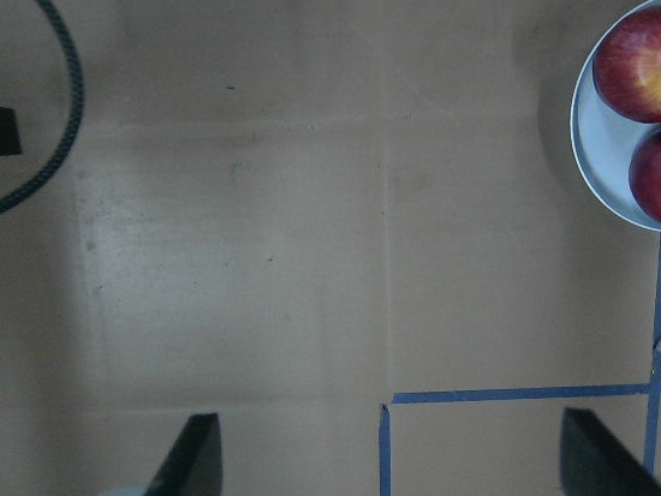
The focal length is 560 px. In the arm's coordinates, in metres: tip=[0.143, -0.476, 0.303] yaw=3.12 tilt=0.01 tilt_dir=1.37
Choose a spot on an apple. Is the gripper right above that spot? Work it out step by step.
Apple: pixel (657, 64)
Spot straight below the gripper: (362, 250)
Error right in the picture ~ 0.195 m
Error up in the picture ~ 0.134 m
Picture right, in the arm's axes = (cos(yaw), sin(yaw)) = (cos(3.12), sin(3.12)) = (-1.000, 0.022)
Picture up, in the arm's axes = (-sin(yaw), cos(yaw)) = (-0.022, -1.000)
Move = error right * picture right + error up * picture up = 0.195 * (-1.000, 0.022) + 0.134 * (-0.022, -1.000) = (-0.198, -0.130) m
Target = tip + move = (0.143, -0.476) + (-0.198, -0.130) = (-0.055, -0.606) m
Distance to move = sqrt((-0.198)**2 + (-0.130)**2) = 0.237 m
Lined up (within 0.02 m)? 0.237 >= 0.02, so no
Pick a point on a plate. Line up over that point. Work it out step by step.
Plate: pixel (606, 138)
Spot straight below the gripper: (362, 250)
Error right in the picture ~ 0.192 m
Error up in the picture ~ 0.088 m
Picture right, in the arm's axes = (cos(yaw), sin(yaw)) = (cos(3.12), sin(3.12)) = (-1.000, 0.022)
Picture up, in the arm's axes = (-sin(yaw), cos(yaw)) = (-0.022, -1.000)
Move = error right * picture right + error up * picture up = 0.192 * (-1.000, 0.022) + 0.088 * (-0.022, -1.000) = (-0.194, -0.084) m
Target = tip + move = (0.143, -0.476) + (-0.194, -0.084) = (-0.051, -0.560) m
Distance to move = sqrt((-0.194)**2 + (-0.084)**2) = 0.211 m
Lined up already (within 0.02 m)? 0.211 >= 0.02, so no
